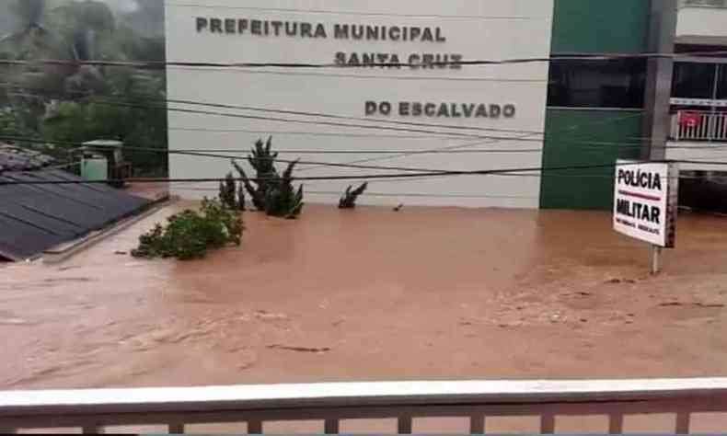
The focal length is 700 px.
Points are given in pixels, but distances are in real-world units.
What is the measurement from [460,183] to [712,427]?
21558mm

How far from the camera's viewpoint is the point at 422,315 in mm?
10328

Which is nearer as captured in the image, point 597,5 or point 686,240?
point 686,240

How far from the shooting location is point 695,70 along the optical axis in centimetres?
2255

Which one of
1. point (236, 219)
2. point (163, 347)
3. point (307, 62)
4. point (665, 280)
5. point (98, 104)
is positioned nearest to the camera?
point (163, 347)

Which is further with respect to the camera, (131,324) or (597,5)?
(597,5)

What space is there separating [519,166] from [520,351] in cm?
1500

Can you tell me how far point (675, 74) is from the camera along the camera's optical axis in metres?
22.6

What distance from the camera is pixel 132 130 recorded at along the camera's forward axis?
3020cm

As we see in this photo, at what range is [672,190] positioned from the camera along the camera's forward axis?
12859mm

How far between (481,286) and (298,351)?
485 cm

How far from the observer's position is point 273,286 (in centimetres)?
1189

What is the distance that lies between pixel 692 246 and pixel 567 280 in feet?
19.4

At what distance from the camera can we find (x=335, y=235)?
56.7 ft

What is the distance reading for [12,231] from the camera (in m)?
14.2

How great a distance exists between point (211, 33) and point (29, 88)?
43.2ft

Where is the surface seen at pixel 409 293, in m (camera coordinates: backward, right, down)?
(-11.61, 0.77, 1.26)

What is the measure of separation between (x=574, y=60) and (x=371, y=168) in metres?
7.54

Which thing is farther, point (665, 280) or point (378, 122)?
point (378, 122)

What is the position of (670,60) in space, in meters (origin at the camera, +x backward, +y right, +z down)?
(-22.27, 9.77, -5.02)

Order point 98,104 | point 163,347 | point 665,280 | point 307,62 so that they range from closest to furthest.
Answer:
1. point 163,347
2. point 665,280
3. point 307,62
4. point 98,104

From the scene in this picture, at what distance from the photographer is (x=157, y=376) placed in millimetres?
7559

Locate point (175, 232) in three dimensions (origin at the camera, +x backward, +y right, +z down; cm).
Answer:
(-1427, -384, 29)
